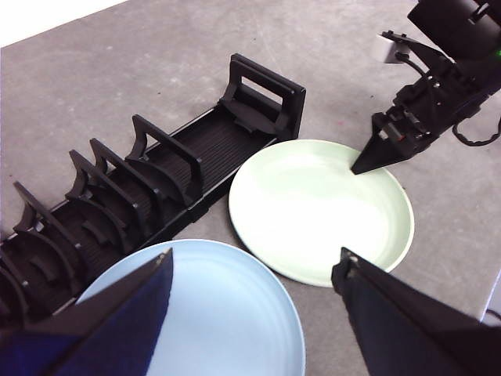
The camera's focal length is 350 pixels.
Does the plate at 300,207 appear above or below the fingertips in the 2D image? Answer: above
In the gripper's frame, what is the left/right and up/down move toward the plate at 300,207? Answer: right by 50 millimetres / down by 91 millimetres
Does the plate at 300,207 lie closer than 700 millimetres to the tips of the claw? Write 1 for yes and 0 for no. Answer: 1
